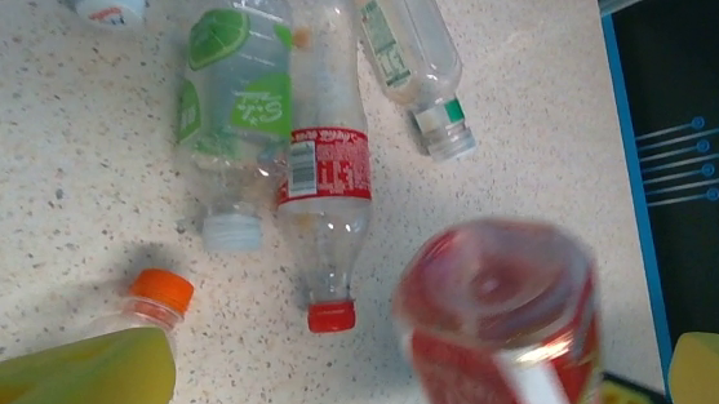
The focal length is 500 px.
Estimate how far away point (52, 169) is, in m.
0.26
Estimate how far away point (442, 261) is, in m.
0.19
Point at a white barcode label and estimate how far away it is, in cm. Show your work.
Location: (302, 185)
Edges: (302, 142), (302, 195)
Size in pixels = 195 - 142 = 53 px
Physical size ≈ 3.3 cm
Distance from the camera = focal length · physical size / size in pixels = 500 · 3.3 / 53 = 31.1 cm
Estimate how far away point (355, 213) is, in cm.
32.5
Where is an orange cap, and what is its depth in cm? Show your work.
Location: (162, 285)
Edges: (138, 278), (190, 298)
Size in pixels = √((190 - 138)² + (298 - 278)²) = 56 px
Physical size ≈ 2.8 cm
Distance from the camera = focal length · physical size / size in pixels = 500 · 2.8 / 56 = 25.0 cm
